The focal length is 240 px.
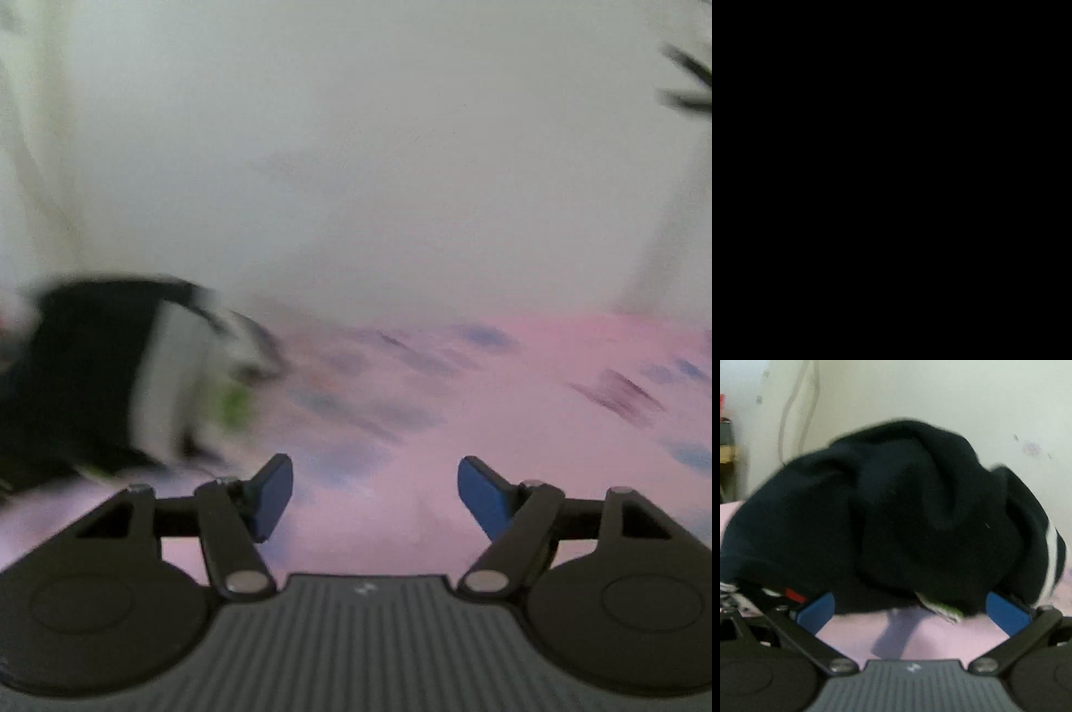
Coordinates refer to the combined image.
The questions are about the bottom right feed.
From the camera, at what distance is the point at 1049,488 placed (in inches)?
15.92

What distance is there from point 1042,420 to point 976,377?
146mm

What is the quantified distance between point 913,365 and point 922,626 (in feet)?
1.479

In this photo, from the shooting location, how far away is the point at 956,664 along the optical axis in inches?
2.35

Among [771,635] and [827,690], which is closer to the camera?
[827,690]

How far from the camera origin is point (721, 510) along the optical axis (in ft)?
1.121

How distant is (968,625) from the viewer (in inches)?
8.18

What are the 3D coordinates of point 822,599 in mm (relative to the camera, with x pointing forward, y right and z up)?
(118, -38, -32)

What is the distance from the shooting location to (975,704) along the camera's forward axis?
4.4cm

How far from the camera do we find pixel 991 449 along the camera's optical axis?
418 mm

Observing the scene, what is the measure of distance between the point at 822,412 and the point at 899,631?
1.600ft

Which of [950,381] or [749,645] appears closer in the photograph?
[749,645]

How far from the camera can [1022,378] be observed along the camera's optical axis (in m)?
0.344

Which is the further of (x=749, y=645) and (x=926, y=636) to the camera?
(x=926, y=636)

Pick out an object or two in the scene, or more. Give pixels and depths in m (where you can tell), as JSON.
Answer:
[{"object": "pink cloth", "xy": [940, 640], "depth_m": 0.185}, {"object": "dark navy garment", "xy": [900, 514]}, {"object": "white wall", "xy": [972, 377], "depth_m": 0.373}]

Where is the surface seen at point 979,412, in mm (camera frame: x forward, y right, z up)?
(398, 151, 230)

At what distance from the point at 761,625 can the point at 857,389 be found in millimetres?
492

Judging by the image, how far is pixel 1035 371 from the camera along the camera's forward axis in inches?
12.93
